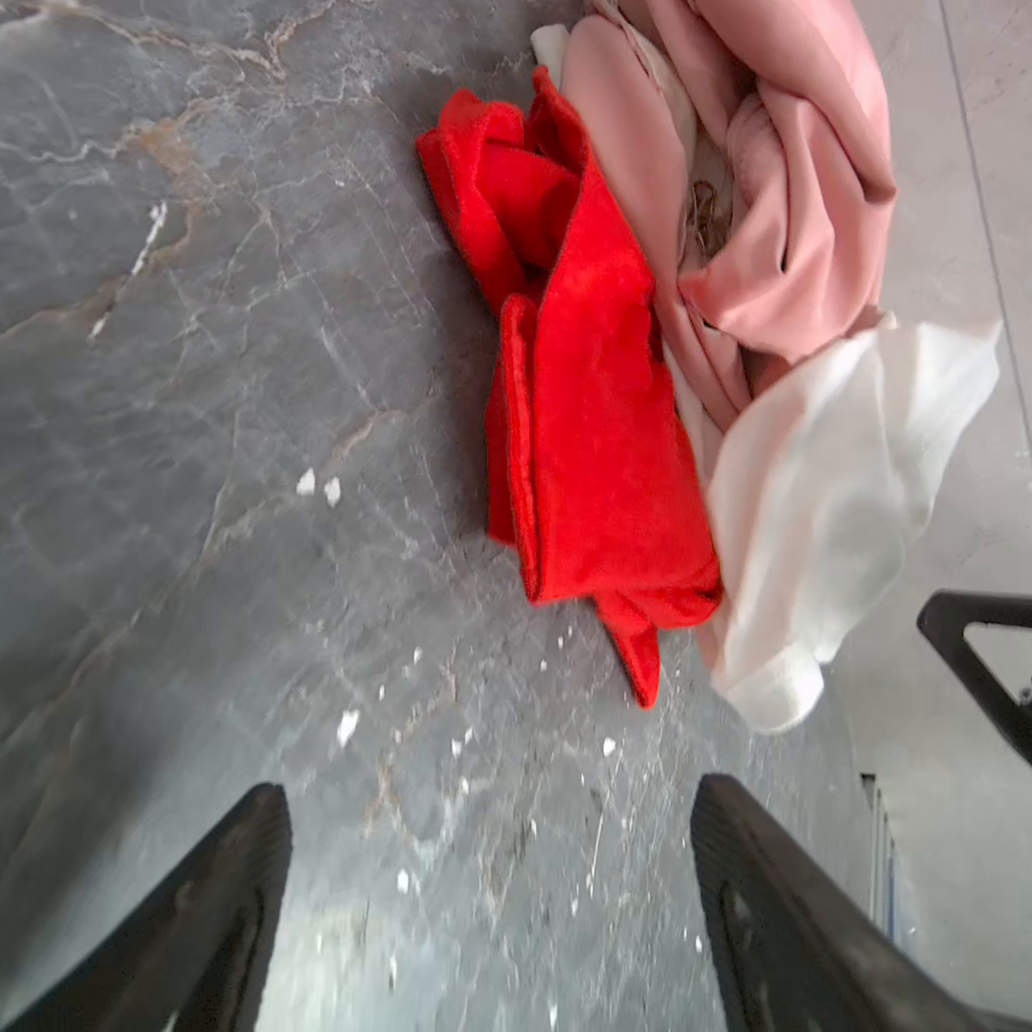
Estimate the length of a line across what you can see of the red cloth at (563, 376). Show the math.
Actual size ≈ 21.2 cm
Opposite edges: (501, 103), (639, 705)
Size in the image = sqrt((639 - 501)^2 + (705 - 103)^2) = 618 px
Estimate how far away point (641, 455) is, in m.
0.187
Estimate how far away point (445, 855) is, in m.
0.149
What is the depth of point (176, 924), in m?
0.064
